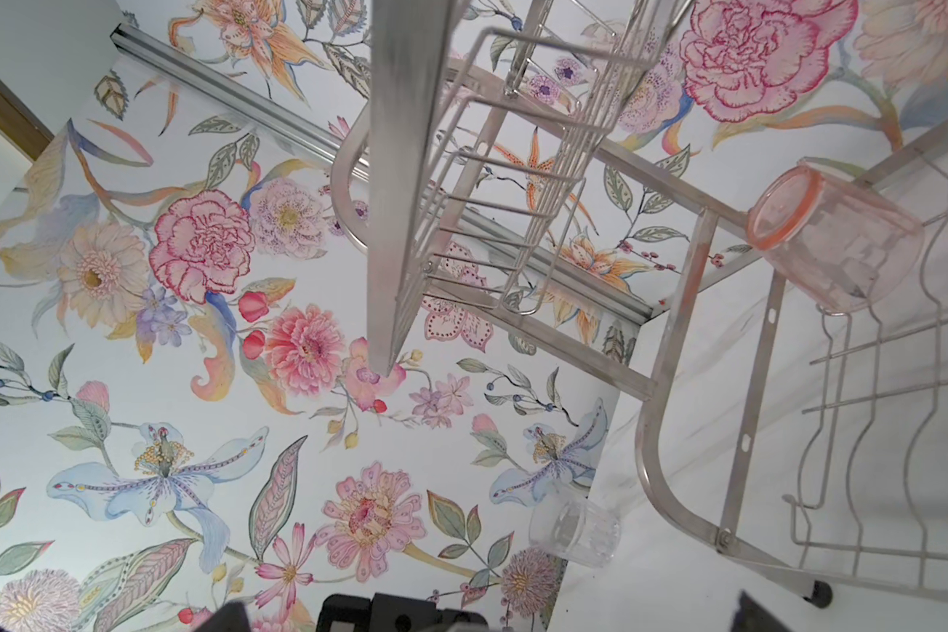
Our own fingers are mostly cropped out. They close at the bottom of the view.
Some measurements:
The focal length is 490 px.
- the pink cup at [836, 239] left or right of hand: right
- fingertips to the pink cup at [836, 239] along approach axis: 237 mm
